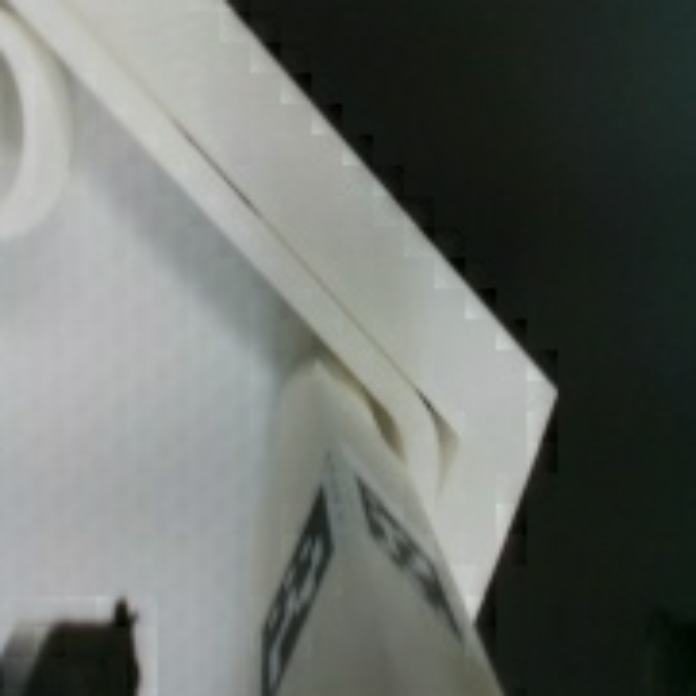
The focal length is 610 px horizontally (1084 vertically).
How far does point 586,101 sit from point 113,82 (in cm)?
13.7

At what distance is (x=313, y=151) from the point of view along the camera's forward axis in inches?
6.02

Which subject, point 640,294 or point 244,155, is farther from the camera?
point 640,294

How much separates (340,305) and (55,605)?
0.332ft

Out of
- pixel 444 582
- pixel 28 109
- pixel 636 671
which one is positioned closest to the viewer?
pixel 444 582

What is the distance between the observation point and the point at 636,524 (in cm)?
20.5

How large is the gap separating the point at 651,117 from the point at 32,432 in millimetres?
195

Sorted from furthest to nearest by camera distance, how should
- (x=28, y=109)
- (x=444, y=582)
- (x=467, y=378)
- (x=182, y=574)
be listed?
(x=182, y=574) > (x=467, y=378) > (x=28, y=109) > (x=444, y=582)

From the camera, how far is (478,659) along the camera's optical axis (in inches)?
3.93

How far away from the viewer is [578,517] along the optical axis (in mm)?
202

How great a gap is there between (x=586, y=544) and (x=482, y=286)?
0.062 meters

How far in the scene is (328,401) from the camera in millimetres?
133

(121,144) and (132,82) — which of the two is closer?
(132,82)

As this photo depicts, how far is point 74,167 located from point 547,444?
15.1cm

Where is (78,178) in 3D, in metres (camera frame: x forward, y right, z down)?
(0.171, -0.075, -0.027)

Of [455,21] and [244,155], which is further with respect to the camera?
[455,21]

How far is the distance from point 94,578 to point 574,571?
0.153 m

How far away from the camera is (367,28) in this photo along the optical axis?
17.8cm

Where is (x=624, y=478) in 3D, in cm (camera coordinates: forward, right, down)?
(20.3, 9.2, 2.4)

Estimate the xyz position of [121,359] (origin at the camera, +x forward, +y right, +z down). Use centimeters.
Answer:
(17.7, -6.6, 0.2)

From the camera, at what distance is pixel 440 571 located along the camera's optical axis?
0.391ft

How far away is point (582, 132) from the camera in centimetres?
18.9

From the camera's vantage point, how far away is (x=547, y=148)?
0.188 m
